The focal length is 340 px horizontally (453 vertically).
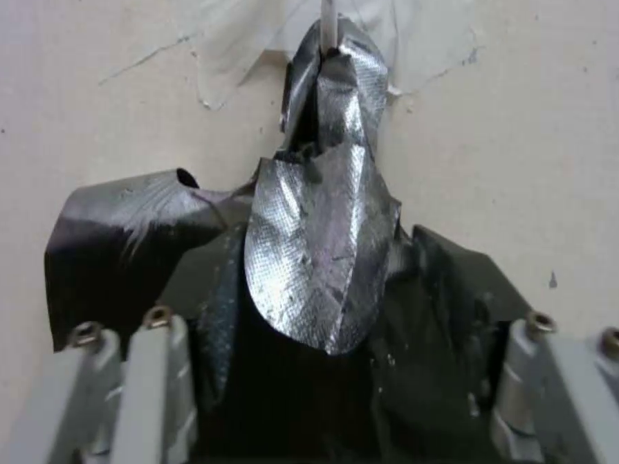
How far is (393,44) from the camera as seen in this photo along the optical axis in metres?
0.169

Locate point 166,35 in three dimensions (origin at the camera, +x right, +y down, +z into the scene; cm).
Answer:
(-7.7, -8.0, 17.9)

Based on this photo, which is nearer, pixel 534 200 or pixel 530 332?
pixel 530 332

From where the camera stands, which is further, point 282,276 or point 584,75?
point 584,75

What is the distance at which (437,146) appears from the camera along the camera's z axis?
0.593 feet

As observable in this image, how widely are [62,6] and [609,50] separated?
0.284 m

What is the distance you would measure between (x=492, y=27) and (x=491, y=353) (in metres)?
0.136

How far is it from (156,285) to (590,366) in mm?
153

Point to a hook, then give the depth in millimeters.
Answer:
(328, 12), 135 millimeters

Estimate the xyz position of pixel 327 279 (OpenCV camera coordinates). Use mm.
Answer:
(6, 12, 110)

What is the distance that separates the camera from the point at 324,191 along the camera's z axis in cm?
11.7

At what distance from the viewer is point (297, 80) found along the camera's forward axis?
0.139 meters

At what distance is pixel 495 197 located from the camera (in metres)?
0.183

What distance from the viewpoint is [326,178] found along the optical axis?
11.8cm

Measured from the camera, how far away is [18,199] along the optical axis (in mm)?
206

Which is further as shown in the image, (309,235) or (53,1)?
(53,1)

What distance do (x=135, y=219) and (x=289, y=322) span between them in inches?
3.64

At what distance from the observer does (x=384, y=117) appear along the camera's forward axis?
17.9cm
